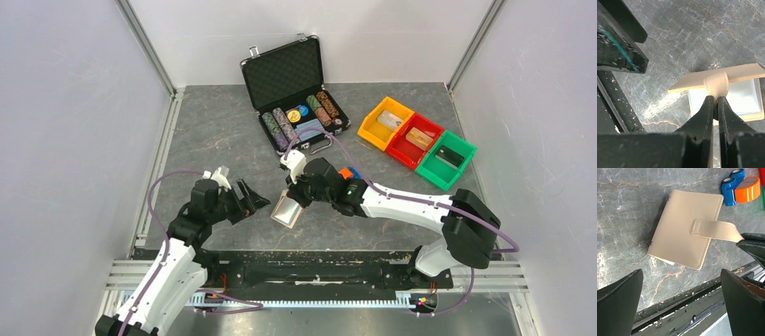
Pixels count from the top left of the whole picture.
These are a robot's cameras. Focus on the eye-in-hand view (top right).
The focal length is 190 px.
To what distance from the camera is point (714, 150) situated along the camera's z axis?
8.6 centimetres

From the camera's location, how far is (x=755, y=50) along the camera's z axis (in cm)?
25.5

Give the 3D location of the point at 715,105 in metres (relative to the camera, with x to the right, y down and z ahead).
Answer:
(0.024, 0.015, 0.124)

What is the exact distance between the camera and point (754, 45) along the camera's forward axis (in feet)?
0.84

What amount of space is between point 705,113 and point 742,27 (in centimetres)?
20.5

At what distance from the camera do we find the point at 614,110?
0.32 m

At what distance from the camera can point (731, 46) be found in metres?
0.27

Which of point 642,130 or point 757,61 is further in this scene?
point 642,130

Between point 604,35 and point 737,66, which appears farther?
point 737,66

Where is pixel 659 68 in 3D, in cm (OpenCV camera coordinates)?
(-3.2, -2.5, 30.1)

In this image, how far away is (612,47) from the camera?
134 millimetres

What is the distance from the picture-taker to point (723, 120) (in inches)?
3.58

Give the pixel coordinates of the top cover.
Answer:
[743, 72]

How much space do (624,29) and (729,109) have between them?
15.4 cm

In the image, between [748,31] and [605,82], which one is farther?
[605,82]

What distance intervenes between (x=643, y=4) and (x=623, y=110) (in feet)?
0.58

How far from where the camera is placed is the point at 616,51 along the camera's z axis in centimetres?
13.5

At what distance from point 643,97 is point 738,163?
282mm
